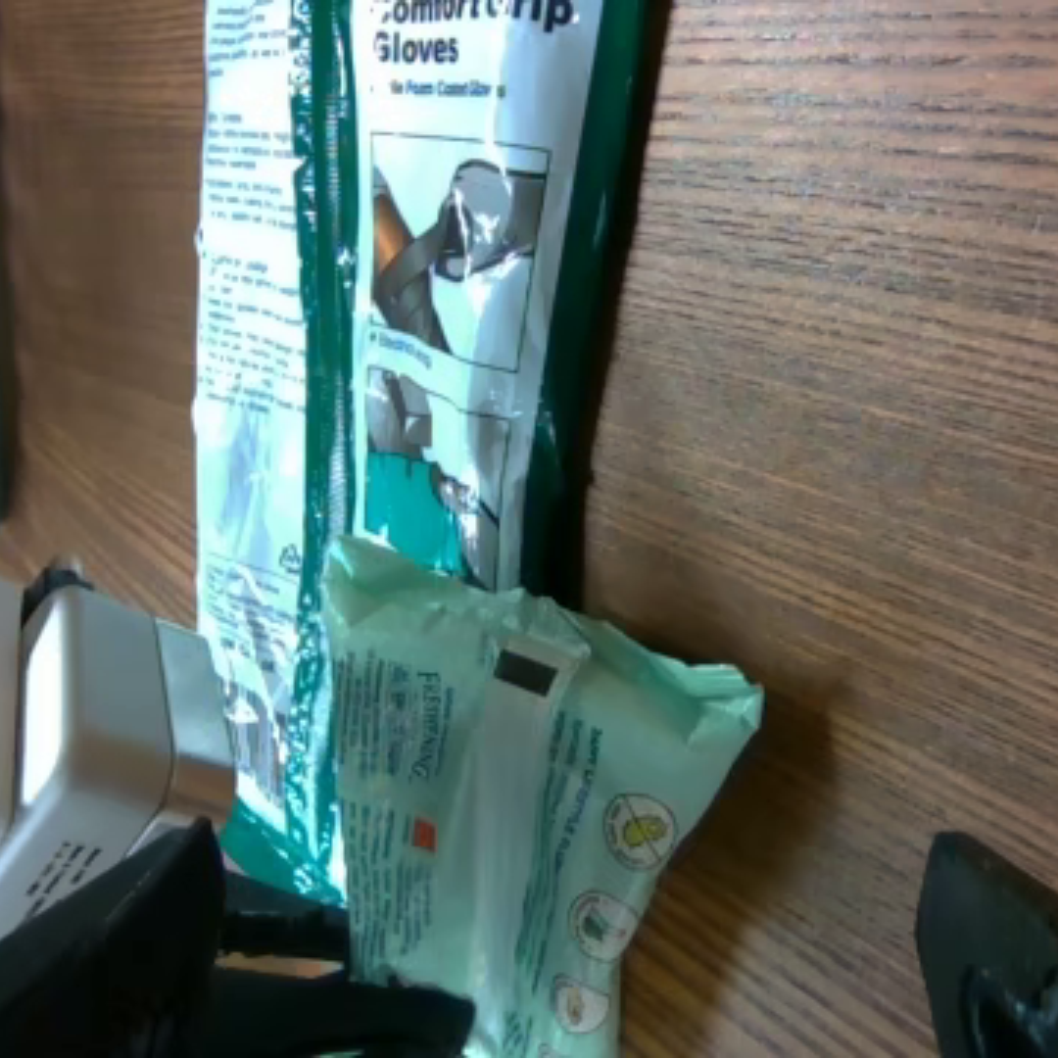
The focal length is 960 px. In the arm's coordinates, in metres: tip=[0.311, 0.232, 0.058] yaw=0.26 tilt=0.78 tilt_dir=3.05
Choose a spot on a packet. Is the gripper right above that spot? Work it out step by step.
Packet: at (536, 739)
Where the gripper would land: (886, 694)
Offset right in the image ~ -0.042 m
Offset up in the image ~ -0.009 m
Image right, in the arm's axes = (cos(yaw), sin(yaw)) = (cos(0.26), sin(0.26)) = (0.966, 0.257)
Image up, in the arm's axes = (-sin(yaw), cos(yaw)) = (-0.257, 0.966)
Move = offset right * image right + offset up * image up = -0.042 * (0.966, 0.257) + (-0.009) * (-0.257, 0.966) = (-0.038, -0.019) m
Target = tip + move = (0.311, 0.232) + (-0.038, -0.019) = (0.273, 0.213) m
Distance to move = sqrt((-0.038)**2 + (-0.019)**2) = 0.042 m
Lined up (within 0.02 m)? 0.042 >= 0.02, so no
